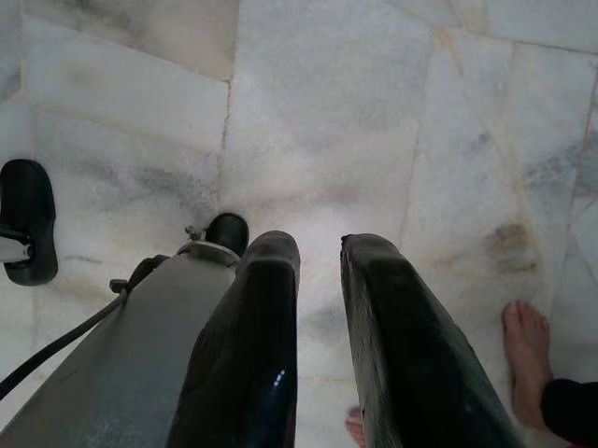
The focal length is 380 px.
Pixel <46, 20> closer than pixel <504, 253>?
Yes.

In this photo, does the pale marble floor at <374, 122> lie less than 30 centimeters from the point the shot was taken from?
No.

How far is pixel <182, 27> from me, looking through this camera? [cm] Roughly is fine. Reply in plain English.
About 57 centimeters from the camera.

